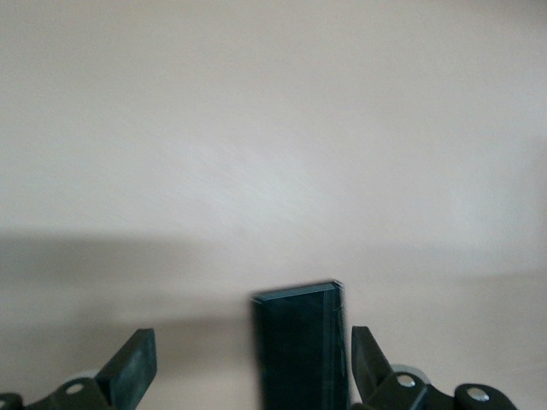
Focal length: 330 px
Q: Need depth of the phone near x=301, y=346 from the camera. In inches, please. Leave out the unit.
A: 9.9
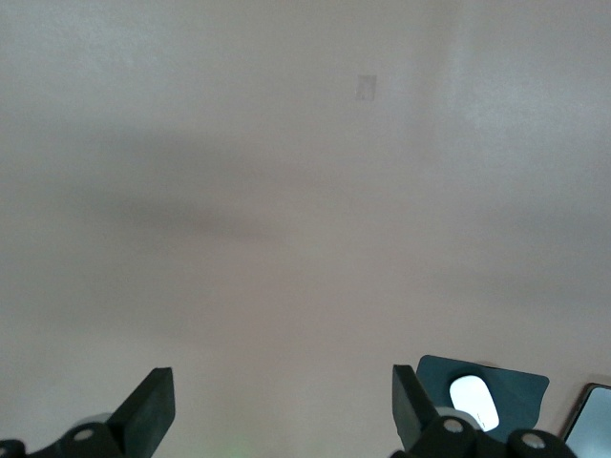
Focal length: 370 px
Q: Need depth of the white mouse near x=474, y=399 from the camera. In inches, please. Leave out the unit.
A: 22.1
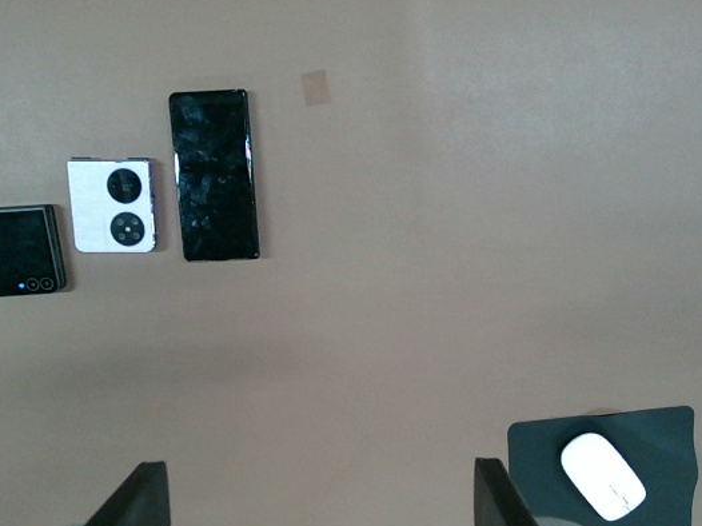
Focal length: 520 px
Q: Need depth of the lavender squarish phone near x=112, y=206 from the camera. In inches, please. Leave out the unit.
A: 19.0
